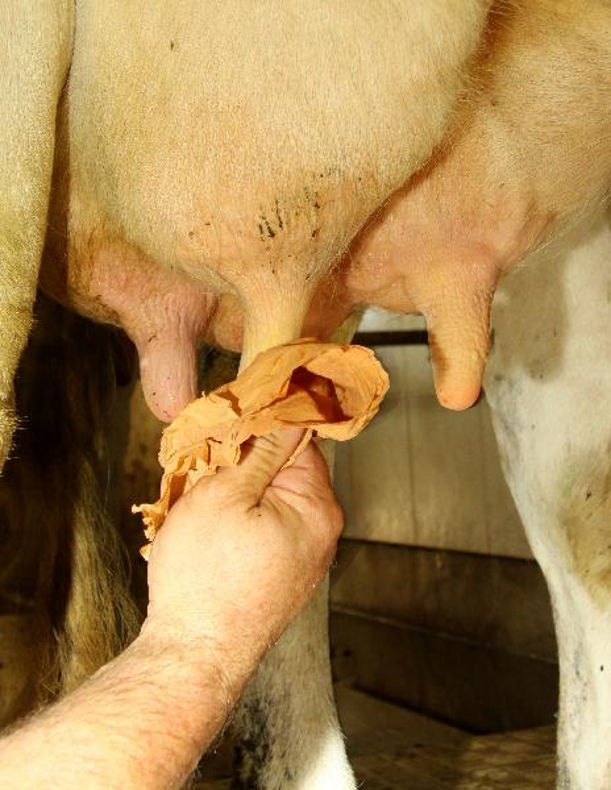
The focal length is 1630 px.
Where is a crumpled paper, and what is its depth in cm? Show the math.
Pixel: (264, 410)
Opposite edges: (132, 507), (374, 357)
Size in pixels = sqrt((374 - 132)**2 + (507 - 357)**2) = 285 px
True size ~ 16.5 cm
Depth = focal length * true size / size in pixels = 1630 * 16.5 / 285 = 94.4 cm
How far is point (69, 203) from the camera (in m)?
1.03
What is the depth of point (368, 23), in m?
0.90
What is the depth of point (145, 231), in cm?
97.7
